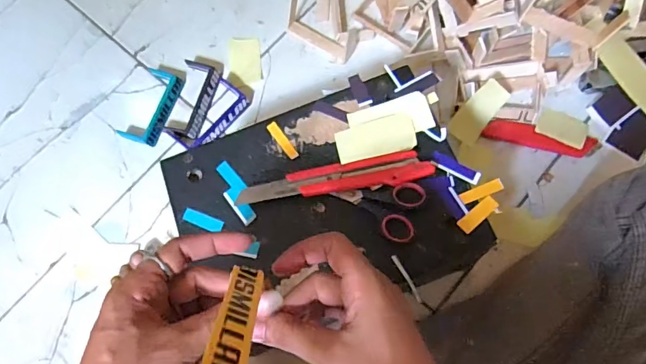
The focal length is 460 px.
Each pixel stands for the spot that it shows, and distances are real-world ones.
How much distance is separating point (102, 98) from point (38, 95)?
9.8 cm

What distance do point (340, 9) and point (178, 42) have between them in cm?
24.0

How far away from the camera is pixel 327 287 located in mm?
312

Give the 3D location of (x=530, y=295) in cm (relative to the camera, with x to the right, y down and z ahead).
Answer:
(20.4, 11.1, 44.3)

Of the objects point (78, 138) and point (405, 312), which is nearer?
point (405, 312)

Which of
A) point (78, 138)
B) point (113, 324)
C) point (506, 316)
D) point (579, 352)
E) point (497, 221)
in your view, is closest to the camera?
point (113, 324)

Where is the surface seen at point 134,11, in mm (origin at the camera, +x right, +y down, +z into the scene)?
(-285, -259, 700)

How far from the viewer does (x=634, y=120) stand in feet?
1.788

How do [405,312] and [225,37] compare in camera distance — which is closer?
[405,312]

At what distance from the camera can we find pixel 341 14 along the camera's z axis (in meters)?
0.647

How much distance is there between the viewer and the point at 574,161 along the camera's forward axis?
0.550 metres

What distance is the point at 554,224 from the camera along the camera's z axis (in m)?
0.524

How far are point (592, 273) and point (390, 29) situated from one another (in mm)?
396

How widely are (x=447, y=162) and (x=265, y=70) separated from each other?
320 mm

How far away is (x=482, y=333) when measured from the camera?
458 mm

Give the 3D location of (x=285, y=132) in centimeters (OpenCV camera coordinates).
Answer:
(-3.8, -5.0, 46.5)

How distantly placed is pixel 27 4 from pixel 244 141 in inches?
20.62

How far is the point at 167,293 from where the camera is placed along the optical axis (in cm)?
30.0

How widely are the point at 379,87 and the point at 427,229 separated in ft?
0.508

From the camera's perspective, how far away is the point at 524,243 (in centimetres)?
52.0

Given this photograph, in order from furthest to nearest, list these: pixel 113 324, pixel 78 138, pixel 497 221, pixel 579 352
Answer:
1. pixel 78 138
2. pixel 497 221
3. pixel 579 352
4. pixel 113 324

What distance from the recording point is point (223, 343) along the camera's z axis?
22.1cm

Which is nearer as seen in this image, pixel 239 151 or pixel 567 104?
pixel 239 151
